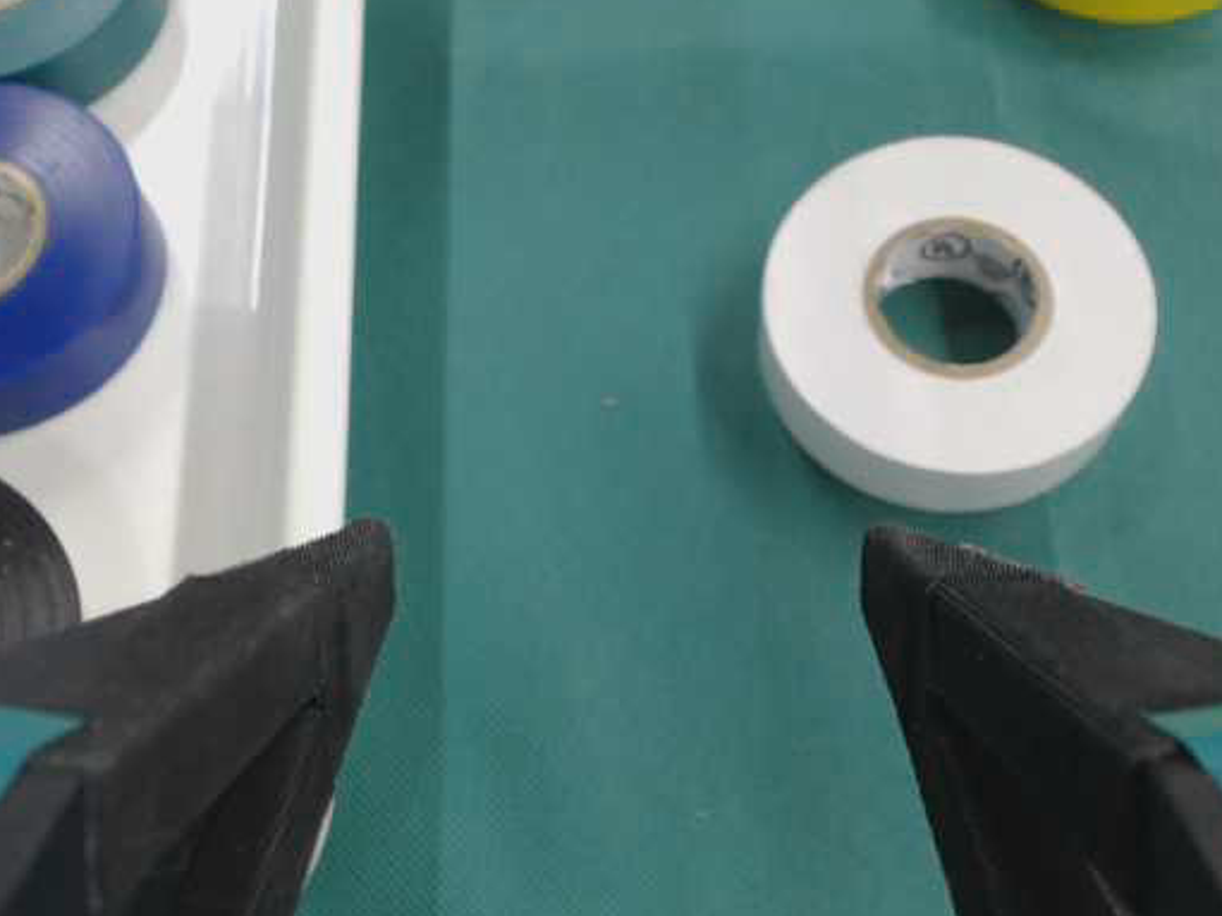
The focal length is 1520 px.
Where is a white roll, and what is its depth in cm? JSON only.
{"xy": [926, 434], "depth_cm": 28.4}
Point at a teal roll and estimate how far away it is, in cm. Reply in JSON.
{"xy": [56, 10], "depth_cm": 33.3}
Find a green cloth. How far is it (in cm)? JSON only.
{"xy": [630, 783], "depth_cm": 27.7}
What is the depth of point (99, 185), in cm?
31.1
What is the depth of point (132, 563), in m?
0.297
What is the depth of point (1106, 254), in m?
0.298
